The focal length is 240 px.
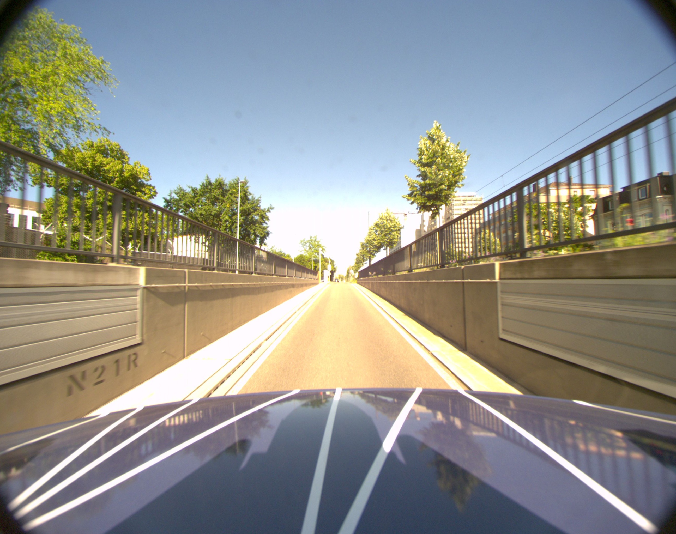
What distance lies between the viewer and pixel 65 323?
237cm

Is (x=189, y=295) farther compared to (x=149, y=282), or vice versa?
(x=189, y=295)

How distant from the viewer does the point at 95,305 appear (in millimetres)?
2644

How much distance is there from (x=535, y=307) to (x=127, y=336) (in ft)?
16.0

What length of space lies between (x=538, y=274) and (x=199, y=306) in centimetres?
531

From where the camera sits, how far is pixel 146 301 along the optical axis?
335cm

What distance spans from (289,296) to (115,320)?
955 centimetres

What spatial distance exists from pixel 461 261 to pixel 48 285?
18.6ft

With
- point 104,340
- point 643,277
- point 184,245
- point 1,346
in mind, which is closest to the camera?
point 643,277

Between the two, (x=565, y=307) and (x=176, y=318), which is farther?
(x=176, y=318)

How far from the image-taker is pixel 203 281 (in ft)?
15.5

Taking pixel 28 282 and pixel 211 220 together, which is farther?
pixel 211 220

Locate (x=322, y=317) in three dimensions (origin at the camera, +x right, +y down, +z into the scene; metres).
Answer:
(-0.58, 1.68, 8.25)

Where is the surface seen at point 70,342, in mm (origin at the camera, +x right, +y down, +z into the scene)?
(-2706, 735, 2387)

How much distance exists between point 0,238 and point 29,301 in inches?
22.7

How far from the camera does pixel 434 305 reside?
539 centimetres

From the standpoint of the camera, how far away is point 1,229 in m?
2.08

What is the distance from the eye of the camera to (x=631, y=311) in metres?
1.74

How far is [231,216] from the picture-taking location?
34.6 metres

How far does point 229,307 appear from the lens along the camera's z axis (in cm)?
577

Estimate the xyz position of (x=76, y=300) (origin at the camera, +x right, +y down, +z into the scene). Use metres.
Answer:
(-2.78, 0.32, 2.51)

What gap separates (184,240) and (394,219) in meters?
16.2

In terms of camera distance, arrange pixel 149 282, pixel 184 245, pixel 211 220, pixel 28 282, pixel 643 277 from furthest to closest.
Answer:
pixel 211 220
pixel 184 245
pixel 149 282
pixel 28 282
pixel 643 277
